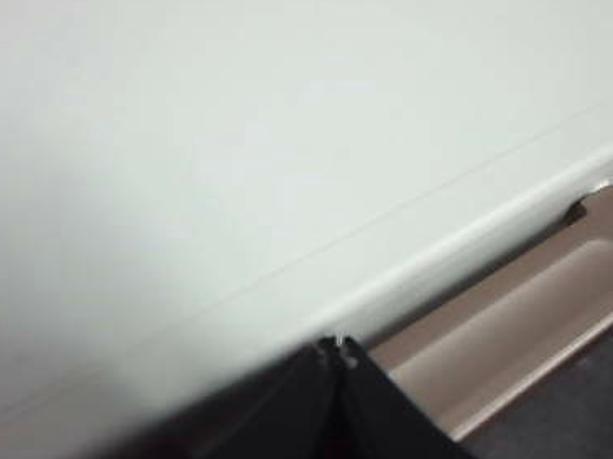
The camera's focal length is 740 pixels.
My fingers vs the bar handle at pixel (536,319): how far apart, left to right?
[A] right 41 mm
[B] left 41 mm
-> [A] right 41 mm
